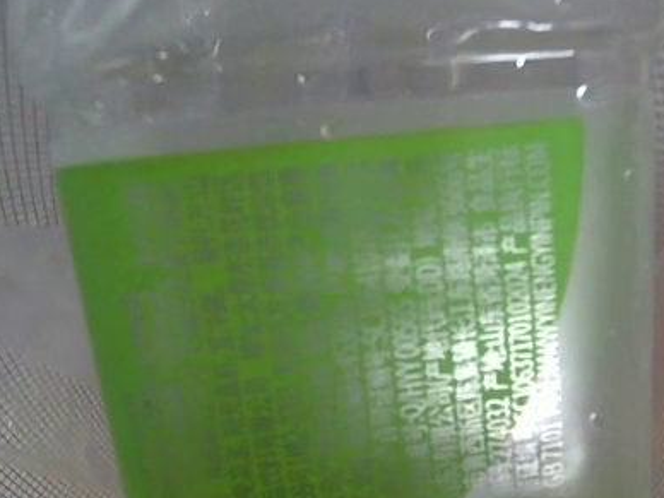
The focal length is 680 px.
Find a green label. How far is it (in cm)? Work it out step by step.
Pixel: (324, 315)
Opposite edges: (107, 412), (553, 365)
Apparent size = √((553 - 107)² + (412 - 365)²) = 448 px
True size ≈ 3.8 cm
Distance from the camera = focal length × true size / apparent size = 680 × 3.8 / 448 = 5.8 cm
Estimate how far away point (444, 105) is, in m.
0.053
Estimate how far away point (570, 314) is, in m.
0.057
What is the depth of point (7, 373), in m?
0.193
